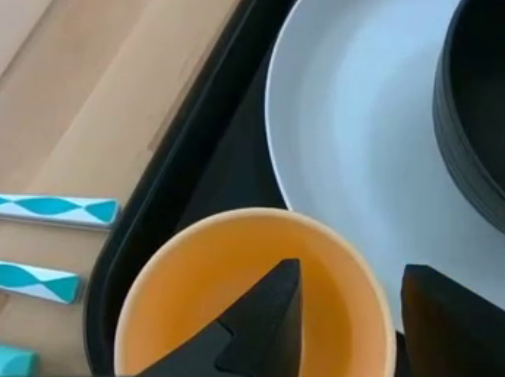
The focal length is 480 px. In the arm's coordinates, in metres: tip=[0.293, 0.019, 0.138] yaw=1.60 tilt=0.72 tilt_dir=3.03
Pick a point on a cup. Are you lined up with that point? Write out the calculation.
Cup: pixel (189, 294)
Spot straight below the gripper: (302, 330)
Error right in the picture: about -0.045 m
Error up in the picture: about 0.005 m
Picture right, in the arm's axes = (cos(yaw), sin(yaw)) = (cos(1.60), sin(1.60)) = (-0.029, 1.000)
Picture up, in the arm's axes = (-sin(yaw), cos(yaw)) = (-1.000, -0.029)
Move = error right * picture right + error up * picture up = -0.045 * (-0.029, 1.000) + 0.005 * (-1.000, -0.029) = (-0.004, -0.045) m
Goal = tip + move = (0.293, 0.019) + (-0.004, -0.045) = (0.289, -0.026) m
Distance to move = sqrt((-0.004)^2 + (-0.045)^2) = 0.045 m
Lined up (within 0.02 m)? 0.045 >= 0.02, so no
